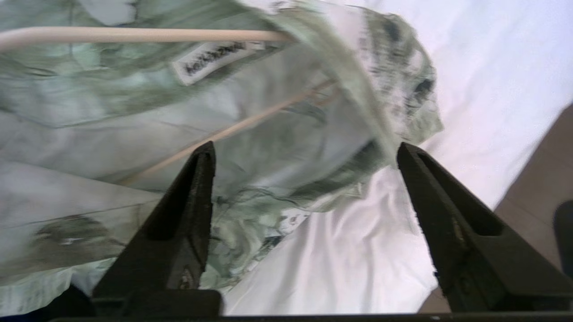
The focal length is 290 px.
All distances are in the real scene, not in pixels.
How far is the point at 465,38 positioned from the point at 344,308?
45.5 cm

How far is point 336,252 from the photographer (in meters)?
0.43

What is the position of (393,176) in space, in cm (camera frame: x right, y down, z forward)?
(14.6, 1.9, 39.8)

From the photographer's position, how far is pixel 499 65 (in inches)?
17.01

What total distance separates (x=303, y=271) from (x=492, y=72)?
1.355 ft

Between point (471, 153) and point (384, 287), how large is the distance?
0.754ft

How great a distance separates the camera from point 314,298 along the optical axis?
42.8 centimetres

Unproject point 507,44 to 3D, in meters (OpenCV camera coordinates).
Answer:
(0.341, -0.184, 0.441)

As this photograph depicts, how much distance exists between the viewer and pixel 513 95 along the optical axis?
41.4 cm

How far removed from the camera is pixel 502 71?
427 mm

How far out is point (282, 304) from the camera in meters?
0.43

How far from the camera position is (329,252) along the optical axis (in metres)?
0.43

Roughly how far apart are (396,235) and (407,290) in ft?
0.28

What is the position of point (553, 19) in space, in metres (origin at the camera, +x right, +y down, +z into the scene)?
(0.413, -0.223, 0.442)

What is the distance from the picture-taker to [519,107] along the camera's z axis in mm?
412

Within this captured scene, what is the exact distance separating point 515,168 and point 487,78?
0.14m

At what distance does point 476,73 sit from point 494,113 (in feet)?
0.23

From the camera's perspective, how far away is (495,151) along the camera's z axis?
0.40 m
